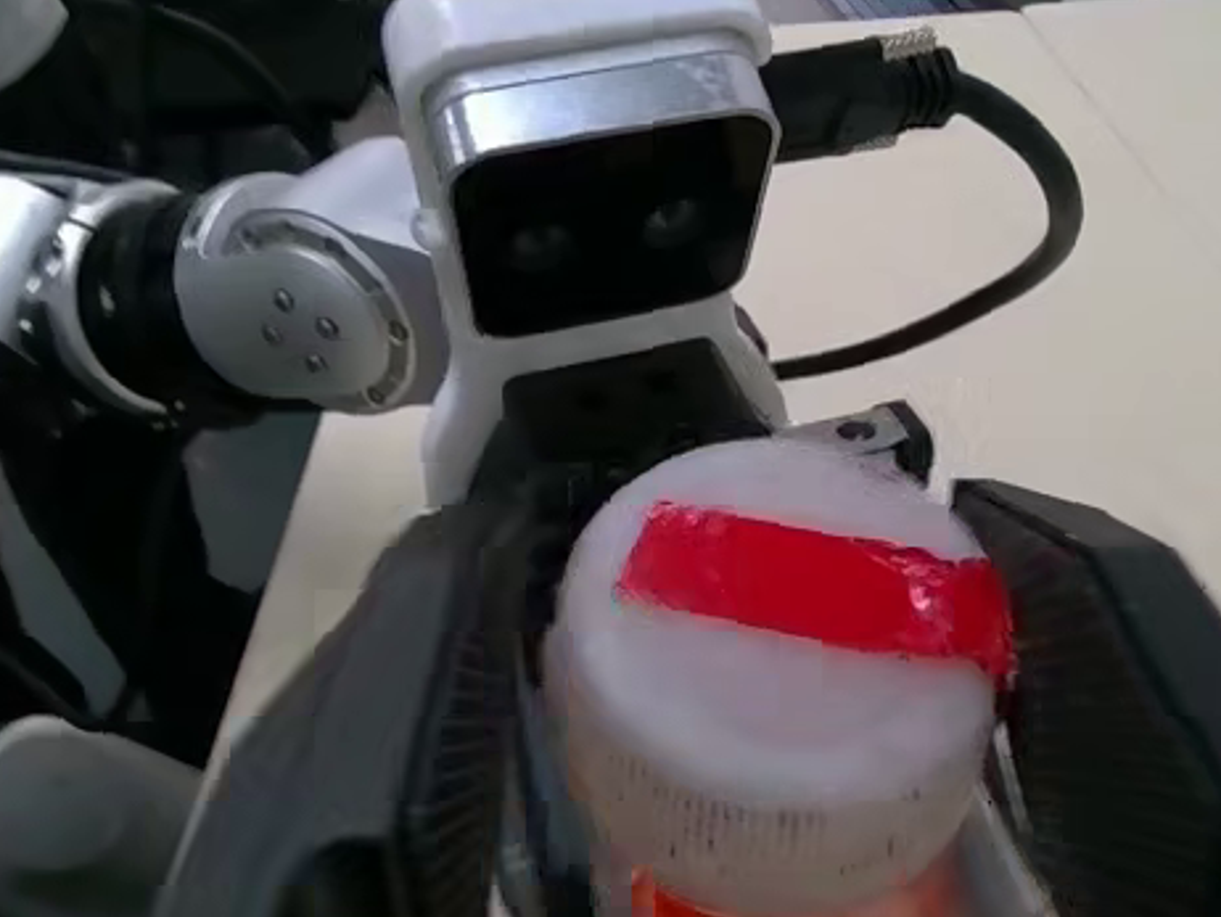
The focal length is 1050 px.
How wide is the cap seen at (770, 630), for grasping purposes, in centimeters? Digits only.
4
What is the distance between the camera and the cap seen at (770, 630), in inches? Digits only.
3
